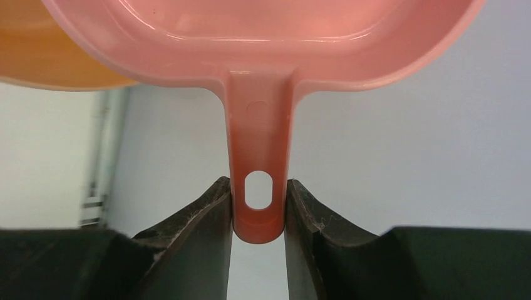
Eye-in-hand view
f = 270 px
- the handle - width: 0.024 m
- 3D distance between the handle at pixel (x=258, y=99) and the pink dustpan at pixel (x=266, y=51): 0.022 m
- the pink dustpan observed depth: 0.108 m
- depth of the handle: 0.101 m
